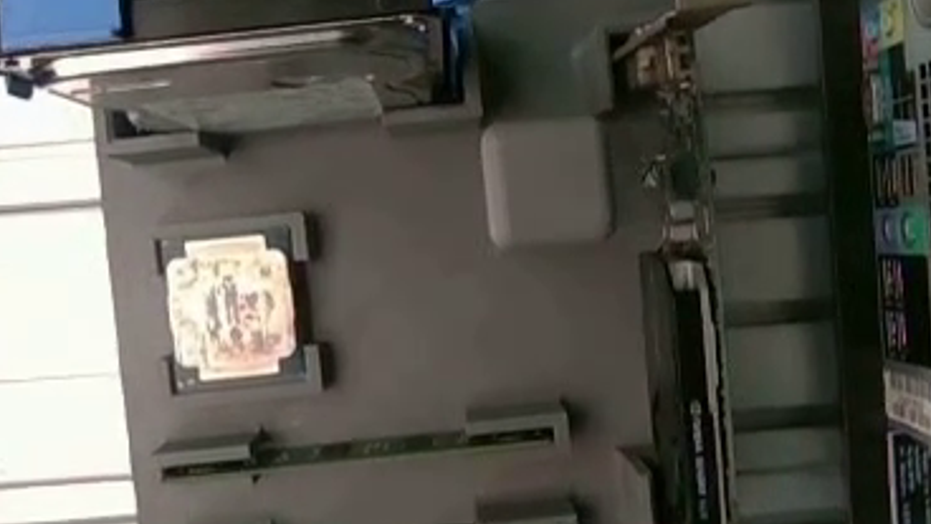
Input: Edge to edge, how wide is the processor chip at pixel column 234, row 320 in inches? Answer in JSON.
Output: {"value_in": 1.7}
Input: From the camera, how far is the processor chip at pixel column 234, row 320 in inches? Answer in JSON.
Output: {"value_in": 13.7}
